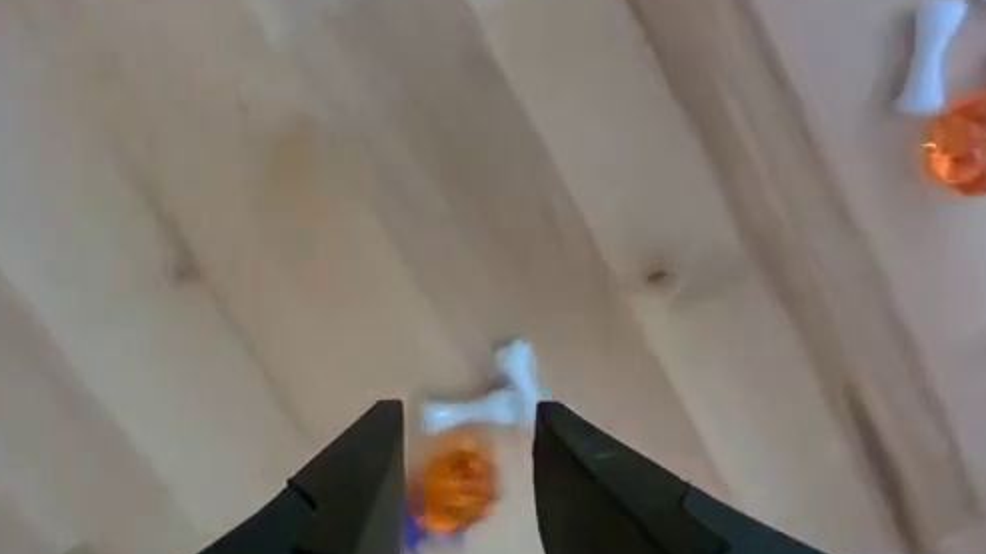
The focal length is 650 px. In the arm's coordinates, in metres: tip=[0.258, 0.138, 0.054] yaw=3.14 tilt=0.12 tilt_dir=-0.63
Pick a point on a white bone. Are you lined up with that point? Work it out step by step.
White bone: at (941, 13)
Where the gripper would land: (481, 331)
Offset right in the picture: about 0.099 m
Offset up in the picture: about 0.075 m
Picture right, in the arm's axes = (cos(yaw), sin(yaw)) = (cos(3.14), sin(3.14)) = (-1.000, 0.002)
Picture up, in the arm's axes = (-sin(yaw), cos(yaw)) = (-0.002, -1.000)
Move = offset right * picture right + offset up * picture up = 0.099 * (-1.000, 0.002) + 0.075 * (-0.002, -1.000) = (-0.099, -0.075) m
Goal = tip + move = (0.258, 0.138) + (-0.099, -0.075) = (0.159, 0.063) m
Distance to move = sqrt((-0.099)^2 + (-0.075)^2) = 0.124 m
Lined up (within 0.02 m)? 0.124 >= 0.02, so no
